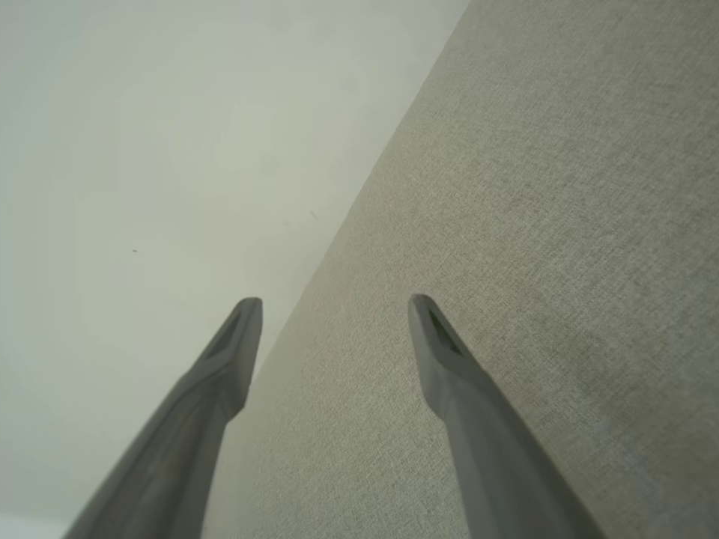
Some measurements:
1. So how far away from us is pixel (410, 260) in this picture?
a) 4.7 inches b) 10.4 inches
b
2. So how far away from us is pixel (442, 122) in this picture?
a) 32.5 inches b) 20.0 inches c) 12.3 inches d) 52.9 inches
c
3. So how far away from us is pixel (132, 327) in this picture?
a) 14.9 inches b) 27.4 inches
b
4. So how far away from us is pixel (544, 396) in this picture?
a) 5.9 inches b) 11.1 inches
a
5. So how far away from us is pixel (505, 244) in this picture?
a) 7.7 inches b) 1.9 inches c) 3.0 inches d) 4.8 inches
a
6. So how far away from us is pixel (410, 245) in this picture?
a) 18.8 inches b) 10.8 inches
b
